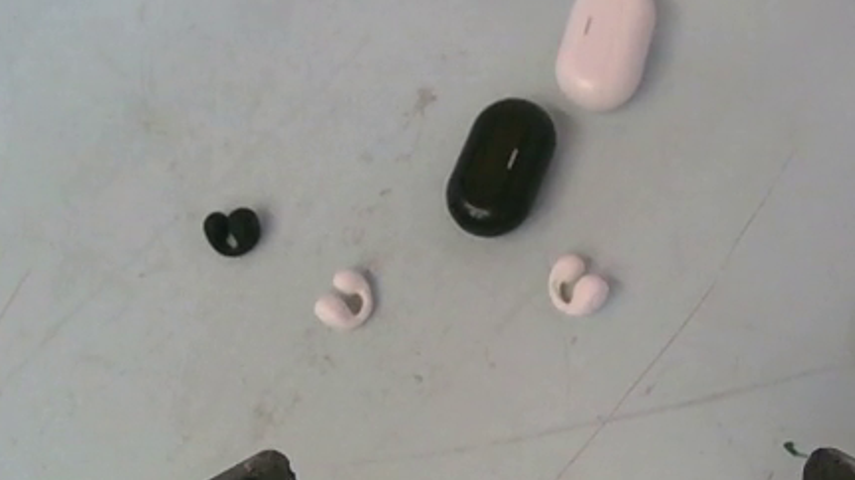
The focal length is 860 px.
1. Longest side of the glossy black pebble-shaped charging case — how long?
approx. 66 mm
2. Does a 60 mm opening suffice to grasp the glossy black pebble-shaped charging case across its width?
yes
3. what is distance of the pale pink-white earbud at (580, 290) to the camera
approx. 364 mm
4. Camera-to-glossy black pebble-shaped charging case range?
approx. 370 mm
